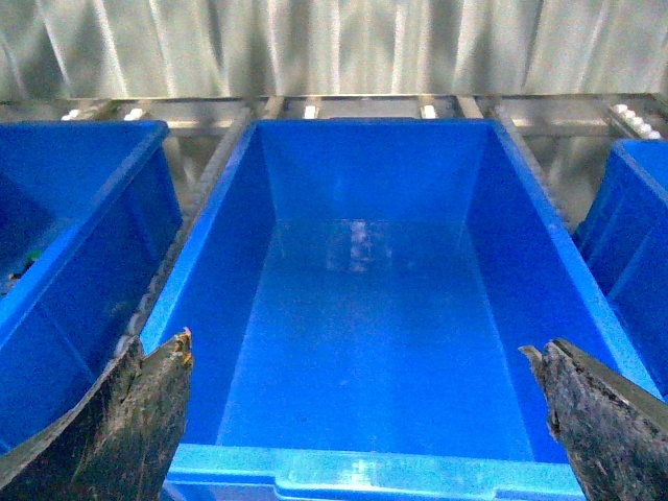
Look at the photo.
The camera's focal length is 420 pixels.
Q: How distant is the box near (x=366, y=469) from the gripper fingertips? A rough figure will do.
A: 16 cm.
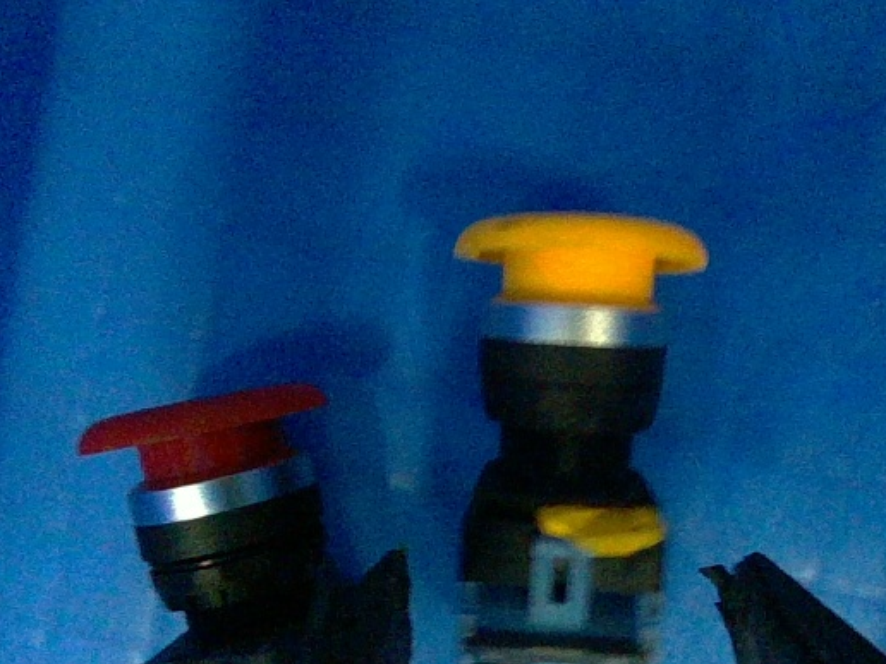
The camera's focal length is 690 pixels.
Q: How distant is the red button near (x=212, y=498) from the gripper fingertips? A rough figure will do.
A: 6 cm.
